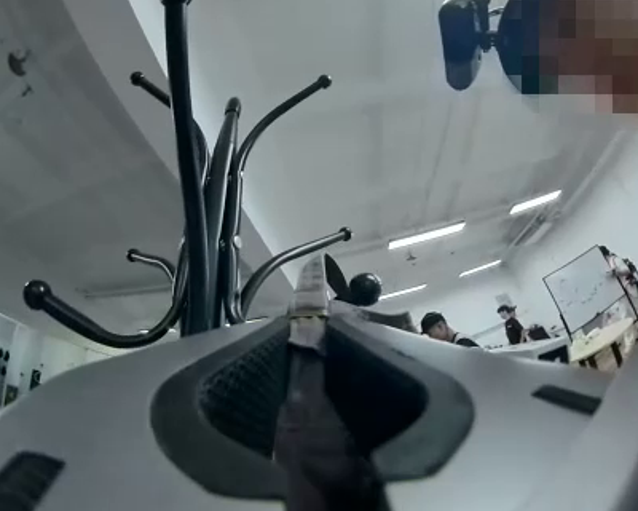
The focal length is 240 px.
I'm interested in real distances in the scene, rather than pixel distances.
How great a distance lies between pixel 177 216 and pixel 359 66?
9.937 feet

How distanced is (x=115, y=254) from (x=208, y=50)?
3.837m

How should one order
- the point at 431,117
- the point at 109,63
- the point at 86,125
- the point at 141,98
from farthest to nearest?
the point at 431,117, the point at 86,125, the point at 141,98, the point at 109,63

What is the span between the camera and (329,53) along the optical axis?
5.692 feet

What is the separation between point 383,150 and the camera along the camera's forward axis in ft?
9.571

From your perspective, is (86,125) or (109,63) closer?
(109,63)

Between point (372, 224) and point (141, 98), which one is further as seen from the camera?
point (372, 224)

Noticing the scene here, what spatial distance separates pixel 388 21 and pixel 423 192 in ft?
9.003

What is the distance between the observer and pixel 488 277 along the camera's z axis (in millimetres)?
6535

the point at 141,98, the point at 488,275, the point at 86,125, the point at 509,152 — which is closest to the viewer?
the point at 141,98

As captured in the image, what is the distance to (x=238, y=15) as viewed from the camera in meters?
1.274

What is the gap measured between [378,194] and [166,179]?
9.954ft

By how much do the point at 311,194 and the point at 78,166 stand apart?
3124 mm

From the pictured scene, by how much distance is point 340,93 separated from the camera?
2132mm

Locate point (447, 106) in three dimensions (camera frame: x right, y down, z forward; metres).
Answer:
(1.642, -1.769, 2.440)

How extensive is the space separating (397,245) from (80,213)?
470.2 cm

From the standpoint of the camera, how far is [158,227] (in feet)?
10.486

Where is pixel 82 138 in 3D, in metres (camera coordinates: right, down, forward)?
(-2.598, -1.145, 1.726)

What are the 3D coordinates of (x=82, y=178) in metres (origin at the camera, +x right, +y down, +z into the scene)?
(-2.988, -0.822, 2.139)

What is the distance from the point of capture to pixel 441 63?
6.369ft

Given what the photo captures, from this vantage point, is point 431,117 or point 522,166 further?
point 522,166

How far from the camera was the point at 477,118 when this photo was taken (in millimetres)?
2674

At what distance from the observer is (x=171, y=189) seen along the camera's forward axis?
2669 millimetres
